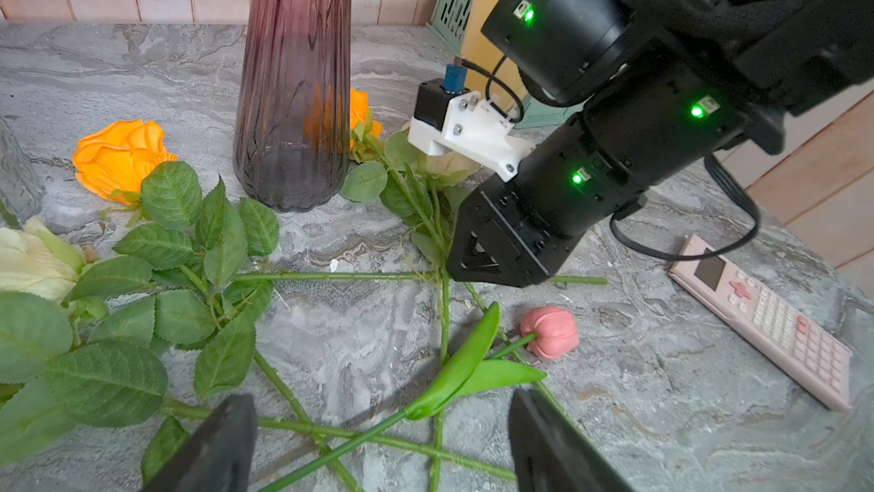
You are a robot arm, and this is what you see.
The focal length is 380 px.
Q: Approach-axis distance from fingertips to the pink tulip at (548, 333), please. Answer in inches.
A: 5.8
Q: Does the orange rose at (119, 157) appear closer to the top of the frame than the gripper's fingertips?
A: yes
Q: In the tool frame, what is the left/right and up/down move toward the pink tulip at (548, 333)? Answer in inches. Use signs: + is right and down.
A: +5.0, +5.2
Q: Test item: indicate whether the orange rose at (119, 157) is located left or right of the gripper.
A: left
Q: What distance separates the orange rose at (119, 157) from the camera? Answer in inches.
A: 10.6
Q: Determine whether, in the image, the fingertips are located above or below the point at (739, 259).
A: below
